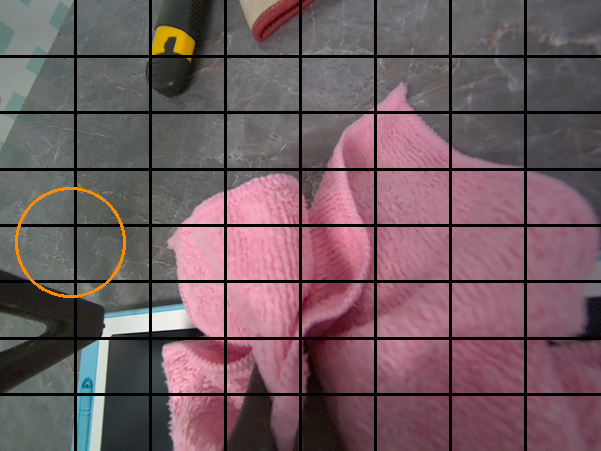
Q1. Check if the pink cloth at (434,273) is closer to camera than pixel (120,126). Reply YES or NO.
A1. YES

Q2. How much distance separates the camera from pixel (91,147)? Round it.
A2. 19 cm

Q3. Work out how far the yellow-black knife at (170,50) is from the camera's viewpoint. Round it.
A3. 16 cm

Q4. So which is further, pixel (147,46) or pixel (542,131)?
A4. pixel (147,46)

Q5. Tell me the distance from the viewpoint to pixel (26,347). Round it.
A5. 9 cm

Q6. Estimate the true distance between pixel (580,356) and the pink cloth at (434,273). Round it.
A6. 4 cm

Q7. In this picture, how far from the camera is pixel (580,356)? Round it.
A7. 8 cm

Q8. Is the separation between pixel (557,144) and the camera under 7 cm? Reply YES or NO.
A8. NO

